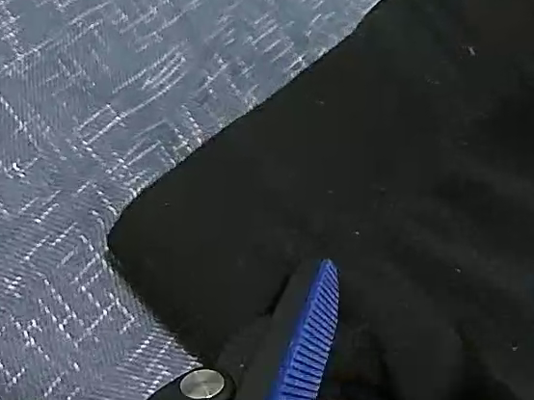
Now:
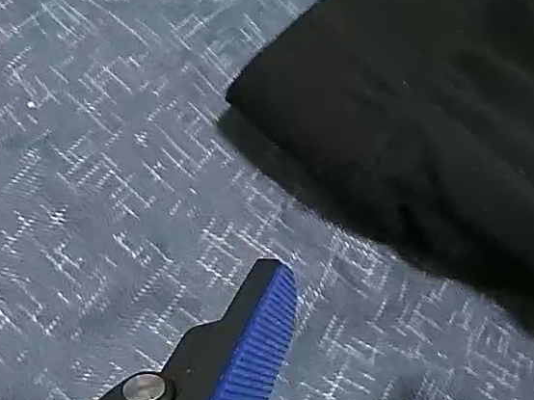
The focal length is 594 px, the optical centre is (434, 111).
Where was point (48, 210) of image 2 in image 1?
out of view
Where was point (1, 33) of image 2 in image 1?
out of view
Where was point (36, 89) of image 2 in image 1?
out of view
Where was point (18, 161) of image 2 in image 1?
out of view
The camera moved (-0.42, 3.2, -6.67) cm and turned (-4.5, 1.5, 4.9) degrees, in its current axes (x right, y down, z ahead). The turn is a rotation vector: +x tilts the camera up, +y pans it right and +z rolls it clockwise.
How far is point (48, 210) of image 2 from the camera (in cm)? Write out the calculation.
Match in image 1: out of view, so can't triangulate
Estimated depth ~ 14.8 cm
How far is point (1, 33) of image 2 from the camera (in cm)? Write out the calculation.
Match in image 1: out of view, so can't triangulate
Estimated depth ~ 16.5 cm
